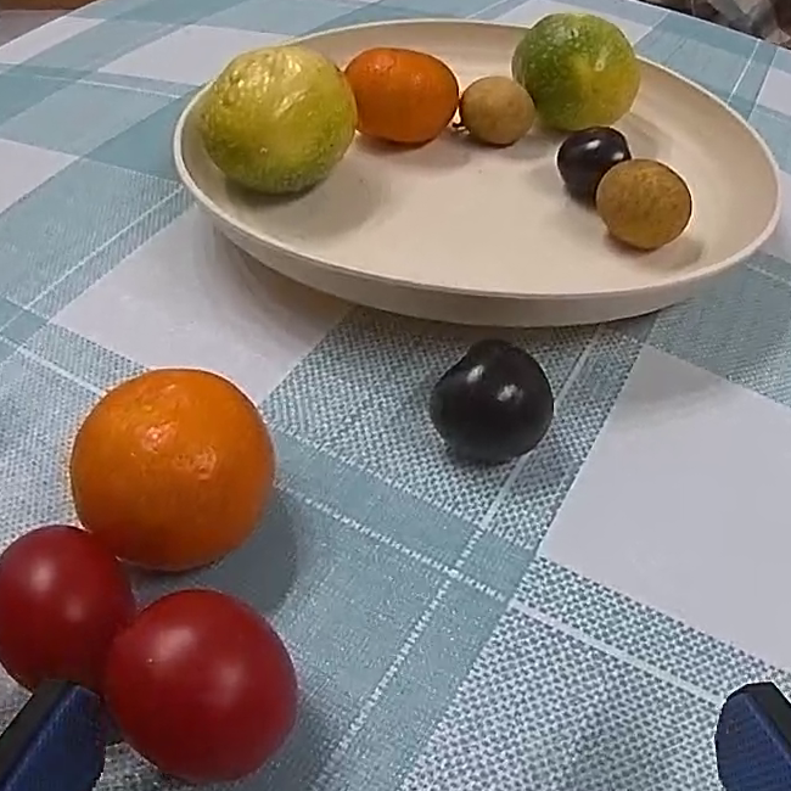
Prompt: If a flashlight at the orange at pixel [173, 469] were aimed straight at the plum, which way across the photo would its beam point, left or right?
Response: right

Prompt: Scanning the image from left to right, is the orange at pixel [173, 469] passed before the plum?
Response: yes

